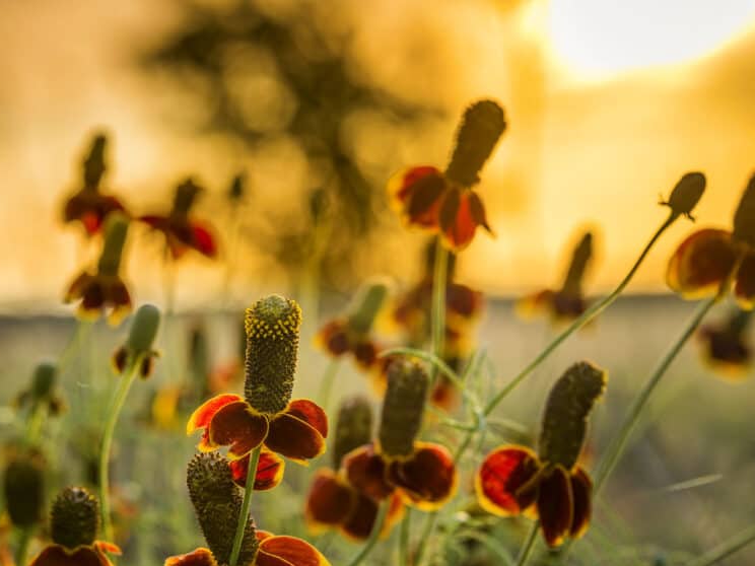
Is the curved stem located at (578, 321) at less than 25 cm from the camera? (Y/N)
N
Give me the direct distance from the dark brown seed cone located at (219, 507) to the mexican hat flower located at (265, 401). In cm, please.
2.6 cm
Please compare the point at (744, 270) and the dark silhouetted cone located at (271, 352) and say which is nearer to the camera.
the dark silhouetted cone located at (271, 352)
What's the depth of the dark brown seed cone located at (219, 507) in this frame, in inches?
12.8 in
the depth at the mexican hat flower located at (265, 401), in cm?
33.1 cm
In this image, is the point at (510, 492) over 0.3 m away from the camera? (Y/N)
Y
